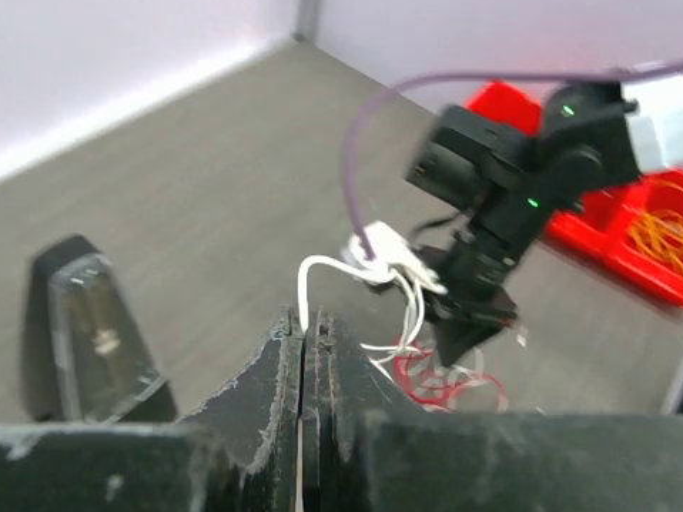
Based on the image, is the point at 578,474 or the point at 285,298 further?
the point at 285,298

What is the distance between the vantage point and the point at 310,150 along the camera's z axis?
2.686 ft

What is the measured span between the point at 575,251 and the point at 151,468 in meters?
0.80

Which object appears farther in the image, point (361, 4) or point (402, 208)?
point (361, 4)

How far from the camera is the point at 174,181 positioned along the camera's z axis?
73.2 cm

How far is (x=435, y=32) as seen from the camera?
0.91 metres

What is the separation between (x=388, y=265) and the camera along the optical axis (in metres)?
0.48

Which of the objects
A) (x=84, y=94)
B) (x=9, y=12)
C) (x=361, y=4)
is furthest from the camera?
(x=361, y=4)

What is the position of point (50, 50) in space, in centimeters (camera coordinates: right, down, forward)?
(-33.0, -23.3, 68.2)

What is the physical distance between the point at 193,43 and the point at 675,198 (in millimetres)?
685

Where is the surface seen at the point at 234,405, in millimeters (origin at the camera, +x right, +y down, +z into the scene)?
(-15, 21, 86)

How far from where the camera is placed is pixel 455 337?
55.7 cm

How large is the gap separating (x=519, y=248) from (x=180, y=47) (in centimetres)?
58.8

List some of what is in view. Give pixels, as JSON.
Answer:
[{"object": "white cable", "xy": [303, 287]}]

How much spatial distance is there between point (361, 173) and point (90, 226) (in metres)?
0.34

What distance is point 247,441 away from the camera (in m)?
0.07

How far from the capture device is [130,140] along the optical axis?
0.77 metres

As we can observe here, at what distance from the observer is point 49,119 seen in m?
0.73
